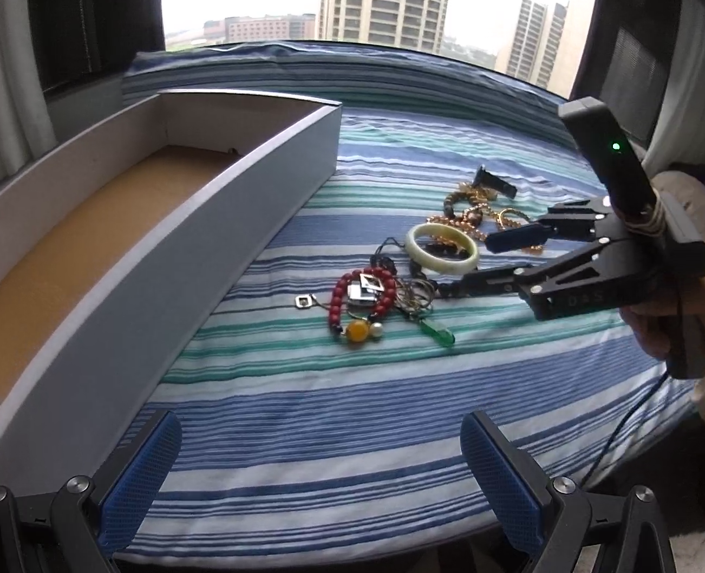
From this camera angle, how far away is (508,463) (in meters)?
0.08

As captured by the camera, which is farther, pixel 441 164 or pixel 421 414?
pixel 441 164

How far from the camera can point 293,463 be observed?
0.19 m

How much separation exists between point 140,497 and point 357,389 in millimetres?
182

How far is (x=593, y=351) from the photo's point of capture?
0.957 feet

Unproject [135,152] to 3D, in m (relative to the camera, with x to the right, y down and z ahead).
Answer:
(-0.333, -0.222, 0.416)

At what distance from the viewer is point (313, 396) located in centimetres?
22.7

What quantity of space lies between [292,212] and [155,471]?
311 mm

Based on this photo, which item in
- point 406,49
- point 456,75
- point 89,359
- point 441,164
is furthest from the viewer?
point 406,49

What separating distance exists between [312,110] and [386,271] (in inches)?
9.05

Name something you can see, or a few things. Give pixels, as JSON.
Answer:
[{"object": "trailing black cable", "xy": [609, 441]}, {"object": "green-lit black module", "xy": [608, 149]}]

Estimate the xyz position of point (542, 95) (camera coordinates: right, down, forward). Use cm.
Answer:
(56.1, -56.4, 74.0)

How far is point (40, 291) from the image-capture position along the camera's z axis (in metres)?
0.24

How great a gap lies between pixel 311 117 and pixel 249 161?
122 millimetres

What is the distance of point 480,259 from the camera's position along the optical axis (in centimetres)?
35.8

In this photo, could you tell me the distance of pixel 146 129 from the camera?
16.38 inches

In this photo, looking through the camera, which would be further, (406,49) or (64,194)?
(406,49)

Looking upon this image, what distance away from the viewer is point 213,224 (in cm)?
22.3
